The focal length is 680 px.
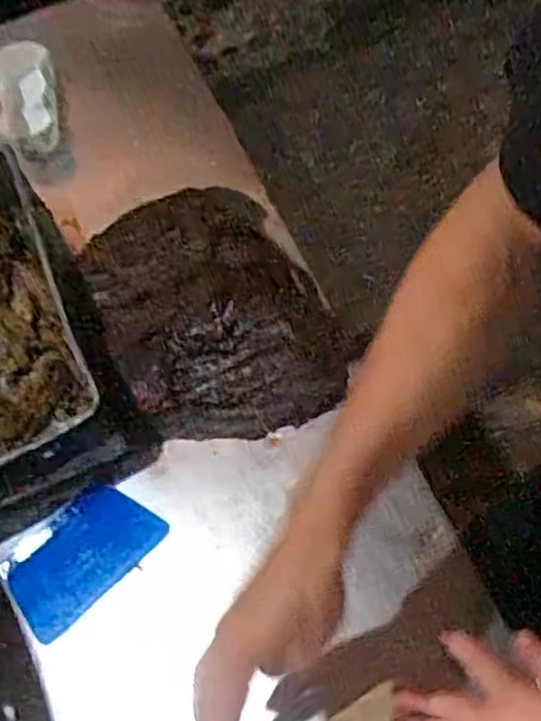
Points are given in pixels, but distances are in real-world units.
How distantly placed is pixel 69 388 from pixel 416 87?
378 millimetres

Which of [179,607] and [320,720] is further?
[179,607]

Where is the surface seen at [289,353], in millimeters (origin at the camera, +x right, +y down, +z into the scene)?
(20, 0, 624)

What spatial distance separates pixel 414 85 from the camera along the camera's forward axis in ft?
1.566

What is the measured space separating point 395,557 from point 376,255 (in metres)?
0.257

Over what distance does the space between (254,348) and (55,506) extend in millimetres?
216

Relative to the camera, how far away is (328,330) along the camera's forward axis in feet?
2.094

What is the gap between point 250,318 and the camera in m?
0.646

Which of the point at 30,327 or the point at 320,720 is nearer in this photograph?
the point at 320,720

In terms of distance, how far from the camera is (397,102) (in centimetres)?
49.4

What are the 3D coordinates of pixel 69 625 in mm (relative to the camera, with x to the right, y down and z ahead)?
(-158, 212, 539)

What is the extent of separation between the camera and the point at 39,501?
0.606 meters

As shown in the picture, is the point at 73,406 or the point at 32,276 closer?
the point at 73,406

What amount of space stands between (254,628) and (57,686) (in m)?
0.230

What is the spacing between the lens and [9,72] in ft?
3.040

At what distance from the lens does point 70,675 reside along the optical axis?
513mm

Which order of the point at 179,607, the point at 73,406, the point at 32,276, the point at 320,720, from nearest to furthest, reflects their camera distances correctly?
1. the point at 320,720
2. the point at 179,607
3. the point at 73,406
4. the point at 32,276

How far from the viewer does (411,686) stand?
1.406 ft

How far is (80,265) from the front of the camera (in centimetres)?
74.5

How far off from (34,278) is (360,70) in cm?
38.4

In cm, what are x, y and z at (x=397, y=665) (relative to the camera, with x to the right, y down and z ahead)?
(8.9, 21.7, 44.8)

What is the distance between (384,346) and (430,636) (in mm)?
207

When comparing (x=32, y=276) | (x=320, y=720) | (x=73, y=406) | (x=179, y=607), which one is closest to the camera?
(x=320, y=720)
